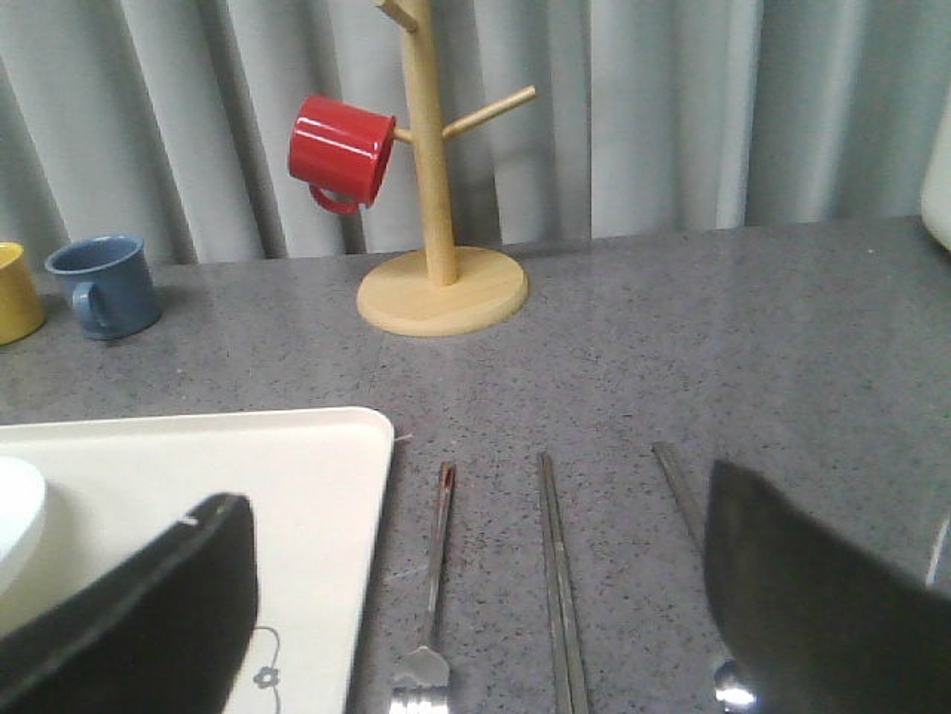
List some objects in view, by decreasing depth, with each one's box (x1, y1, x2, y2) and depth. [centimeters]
- gray curtain: [0, 0, 951, 266], 66.0 cm
- wooden mug rack: [357, 0, 536, 336], 61.9 cm
- blue mug: [45, 234, 160, 339], 58.6 cm
- red mug: [288, 95, 395, 214], 53.4 cm
- white tray: [0, 408, 394, 714], 43.9 cm
- fork: [389, 463, 456, 714], 32.7 cm
- chopstick: [538, 452, 588, 714], 31.5 cm

